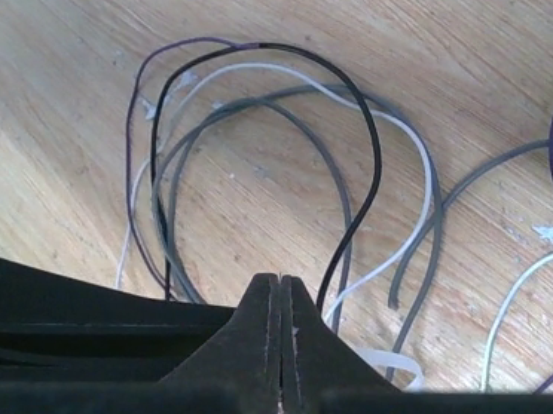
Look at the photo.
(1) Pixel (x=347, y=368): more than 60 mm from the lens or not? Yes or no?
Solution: Yes.
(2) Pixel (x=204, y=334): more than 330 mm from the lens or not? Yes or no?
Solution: No.
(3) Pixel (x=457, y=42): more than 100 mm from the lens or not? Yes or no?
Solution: Yes.
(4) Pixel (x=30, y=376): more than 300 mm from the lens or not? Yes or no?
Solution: No.
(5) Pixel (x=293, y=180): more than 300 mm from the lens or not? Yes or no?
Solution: No.
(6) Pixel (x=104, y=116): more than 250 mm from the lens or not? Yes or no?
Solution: Yes.
